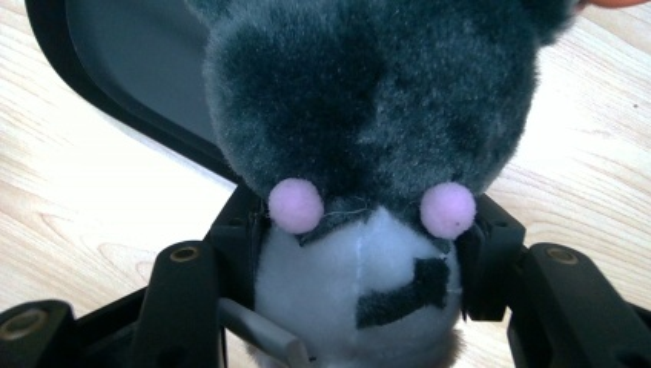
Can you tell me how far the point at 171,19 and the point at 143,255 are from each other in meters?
0.161

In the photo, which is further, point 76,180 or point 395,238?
point 76,180

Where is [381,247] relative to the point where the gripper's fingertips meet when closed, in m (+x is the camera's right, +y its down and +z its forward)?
(0.003, 0.007, -0.041)

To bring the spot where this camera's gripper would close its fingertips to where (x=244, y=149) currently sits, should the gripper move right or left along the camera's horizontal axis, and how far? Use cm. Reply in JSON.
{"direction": "left", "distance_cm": 2.5}

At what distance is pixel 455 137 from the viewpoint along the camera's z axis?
6.3 centimetres

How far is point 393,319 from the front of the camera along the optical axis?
7.4cm

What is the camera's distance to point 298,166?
0.068m

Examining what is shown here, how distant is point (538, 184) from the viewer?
219 mm

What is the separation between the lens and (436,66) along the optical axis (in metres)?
0.058

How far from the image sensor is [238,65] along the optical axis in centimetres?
6.3

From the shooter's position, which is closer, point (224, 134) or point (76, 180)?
point (224, 134)

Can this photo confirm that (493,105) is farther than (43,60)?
No

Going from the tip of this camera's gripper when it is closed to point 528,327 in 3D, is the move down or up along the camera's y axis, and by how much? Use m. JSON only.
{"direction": "down", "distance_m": 0.023}

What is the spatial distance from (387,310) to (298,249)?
0.024 m

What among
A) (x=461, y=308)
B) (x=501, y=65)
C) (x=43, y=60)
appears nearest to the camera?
(x=501, y=65)

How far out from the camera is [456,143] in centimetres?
6.4

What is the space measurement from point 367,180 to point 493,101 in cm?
2.8

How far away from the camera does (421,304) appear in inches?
2.95

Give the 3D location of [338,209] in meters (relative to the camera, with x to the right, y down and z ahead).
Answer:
(0.003, 0.005, 0.072)

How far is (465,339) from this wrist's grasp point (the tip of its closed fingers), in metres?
0.178

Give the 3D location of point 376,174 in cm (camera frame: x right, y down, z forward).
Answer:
(1.0, -0.2, 6.8)

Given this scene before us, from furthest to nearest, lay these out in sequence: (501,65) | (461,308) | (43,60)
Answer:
1. (43,60)
2. (461,308)
3. (501,65)

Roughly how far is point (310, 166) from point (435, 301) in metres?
0.042

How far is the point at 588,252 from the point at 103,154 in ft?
1.102

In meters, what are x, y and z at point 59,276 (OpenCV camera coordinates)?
(-0.191, 0.067, 0.237)

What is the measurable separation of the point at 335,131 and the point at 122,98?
0.216 m

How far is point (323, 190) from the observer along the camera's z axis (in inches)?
2.77
